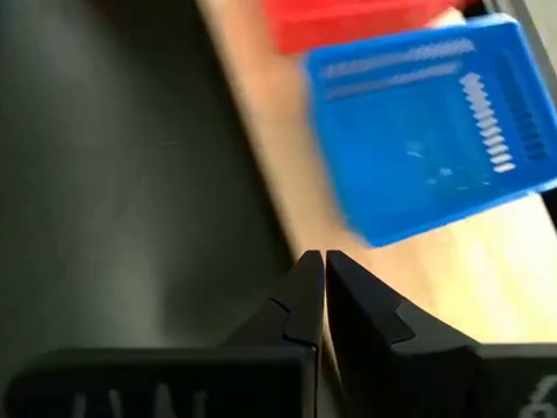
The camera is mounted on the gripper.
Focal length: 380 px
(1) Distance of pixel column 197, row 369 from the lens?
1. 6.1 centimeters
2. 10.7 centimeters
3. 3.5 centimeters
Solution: 3.
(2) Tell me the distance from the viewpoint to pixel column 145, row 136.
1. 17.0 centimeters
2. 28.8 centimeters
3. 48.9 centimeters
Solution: 2.
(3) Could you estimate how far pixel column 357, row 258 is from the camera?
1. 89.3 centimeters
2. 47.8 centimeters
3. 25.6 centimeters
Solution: 3.
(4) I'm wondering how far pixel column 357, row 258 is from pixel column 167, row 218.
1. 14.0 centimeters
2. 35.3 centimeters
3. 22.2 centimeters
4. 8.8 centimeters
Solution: 1.
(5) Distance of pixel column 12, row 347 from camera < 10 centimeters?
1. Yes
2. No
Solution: 2.
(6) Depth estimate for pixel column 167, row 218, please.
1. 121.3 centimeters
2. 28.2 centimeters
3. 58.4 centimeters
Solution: 2.
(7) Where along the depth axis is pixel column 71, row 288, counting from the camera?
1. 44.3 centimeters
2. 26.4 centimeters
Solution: 2.
